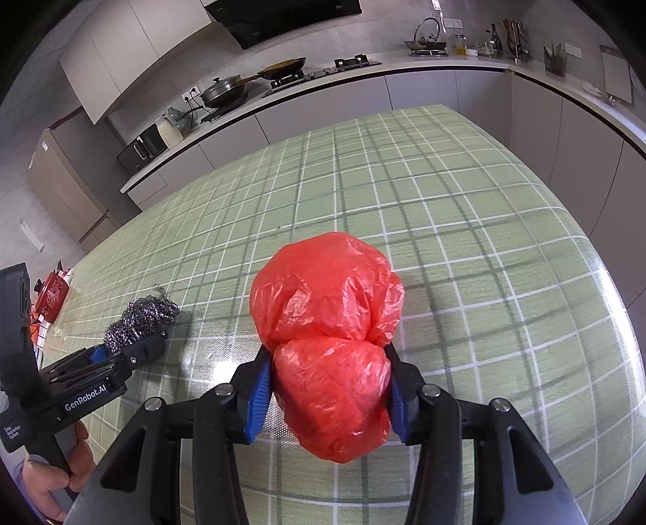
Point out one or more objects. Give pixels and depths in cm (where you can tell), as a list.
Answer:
- red patterned pot (51, 291)
- crumpled red plastic bag (327, 323): 9.5 cm

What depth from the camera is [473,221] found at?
0.154 meters

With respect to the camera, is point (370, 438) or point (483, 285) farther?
point (483, 285)

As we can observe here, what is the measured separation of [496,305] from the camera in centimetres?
11.7

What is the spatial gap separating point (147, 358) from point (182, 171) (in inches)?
69.01

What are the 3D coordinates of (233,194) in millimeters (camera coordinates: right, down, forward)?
(-118, -107, 292)

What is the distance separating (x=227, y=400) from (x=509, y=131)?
6.499ft

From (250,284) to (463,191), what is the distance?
0.188 meters

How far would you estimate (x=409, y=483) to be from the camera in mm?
81

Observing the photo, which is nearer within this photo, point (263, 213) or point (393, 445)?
point (393, 445)

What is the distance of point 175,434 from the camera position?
0.200 feet

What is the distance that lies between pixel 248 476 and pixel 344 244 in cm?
13.9

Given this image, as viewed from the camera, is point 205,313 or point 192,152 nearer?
point 205,313

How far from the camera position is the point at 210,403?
0.068 m

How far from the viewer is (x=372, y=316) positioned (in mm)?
102

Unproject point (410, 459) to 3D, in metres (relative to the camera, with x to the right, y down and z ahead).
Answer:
(0.040, 0.085, 0.089)

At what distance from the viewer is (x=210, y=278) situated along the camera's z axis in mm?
207

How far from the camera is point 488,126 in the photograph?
113.9cm
